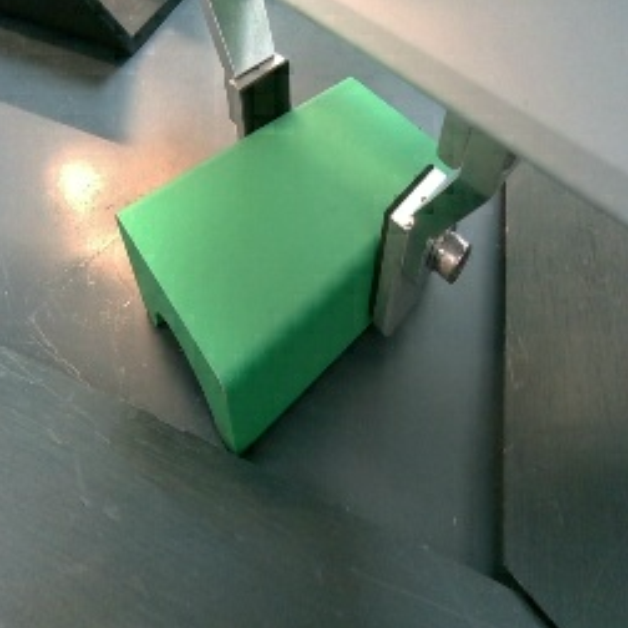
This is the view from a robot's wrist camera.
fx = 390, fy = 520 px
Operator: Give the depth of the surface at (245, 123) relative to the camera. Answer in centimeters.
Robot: 15 cm
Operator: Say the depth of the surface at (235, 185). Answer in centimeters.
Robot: 13 cm
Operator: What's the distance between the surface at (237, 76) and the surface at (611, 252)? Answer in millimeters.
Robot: 134 mm
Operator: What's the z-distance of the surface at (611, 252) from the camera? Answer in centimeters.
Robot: 12 cm
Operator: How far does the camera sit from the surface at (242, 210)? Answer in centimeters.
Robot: 12 cm
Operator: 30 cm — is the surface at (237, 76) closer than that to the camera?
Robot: Yep
